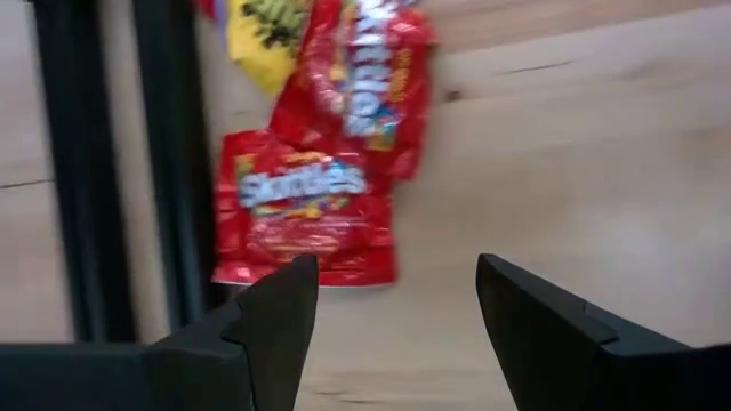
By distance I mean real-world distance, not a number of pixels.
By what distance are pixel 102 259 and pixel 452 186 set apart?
16.4 cm

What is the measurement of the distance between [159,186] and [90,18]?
86 millimetres

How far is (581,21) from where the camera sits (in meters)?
0.14

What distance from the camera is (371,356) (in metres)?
0.16

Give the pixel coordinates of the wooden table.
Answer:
(571,148)

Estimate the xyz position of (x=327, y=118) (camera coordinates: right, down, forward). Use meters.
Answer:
(-0.016, -0.035, 0.145)

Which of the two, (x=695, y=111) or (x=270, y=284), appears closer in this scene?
(x=270, y=284)

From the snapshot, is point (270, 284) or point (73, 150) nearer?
point (270, 284)

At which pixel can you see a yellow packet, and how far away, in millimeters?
[268,33], 146 millimeters

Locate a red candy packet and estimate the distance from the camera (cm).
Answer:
[304,217], 15.2 cm

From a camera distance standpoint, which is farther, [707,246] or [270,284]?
[707,246]

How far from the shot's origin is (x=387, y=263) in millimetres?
155

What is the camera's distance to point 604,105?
0.464ft

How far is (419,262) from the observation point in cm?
15.8

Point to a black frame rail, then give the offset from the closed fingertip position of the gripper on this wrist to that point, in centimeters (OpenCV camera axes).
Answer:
(171, 160), offset (-9.9, -4.1, 5.7)

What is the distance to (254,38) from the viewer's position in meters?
0.15

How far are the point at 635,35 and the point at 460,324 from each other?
131 millimetres

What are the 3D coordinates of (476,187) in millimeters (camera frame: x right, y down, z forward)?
(45, -9, 152)

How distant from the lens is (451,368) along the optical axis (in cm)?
15.7

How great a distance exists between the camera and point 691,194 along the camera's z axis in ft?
0.45

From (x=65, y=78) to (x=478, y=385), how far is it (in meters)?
0.23
